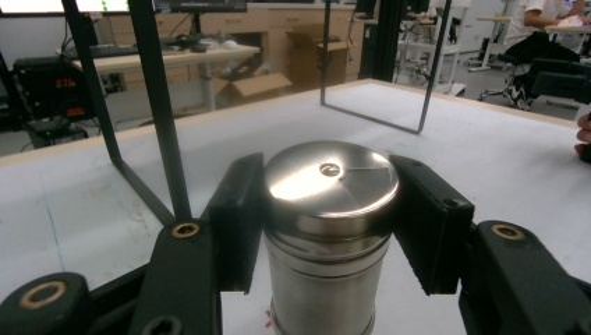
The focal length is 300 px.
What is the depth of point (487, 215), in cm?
27.6
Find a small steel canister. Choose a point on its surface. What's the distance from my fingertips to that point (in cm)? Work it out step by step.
Where the fingertips would meet: pixel (323, 185), depth ≈ 11.2 cm
Small steel canister: pixel (331, 180), depth ≈ 7.8 cm
Ahead = object depth - fingertip depth = 7.8 - 11.2 = -3.4 cm
Right of the fingertips ≈ -0.1 cm
Down from the fingertips ≈ -0.3 cm
Total distance = √(ahead² + right² + down²) = √((-3.4)² + (-0.1)² + (-0.3)²) = 3.4 cm
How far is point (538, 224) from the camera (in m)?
0.267
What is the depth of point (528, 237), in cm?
6.4
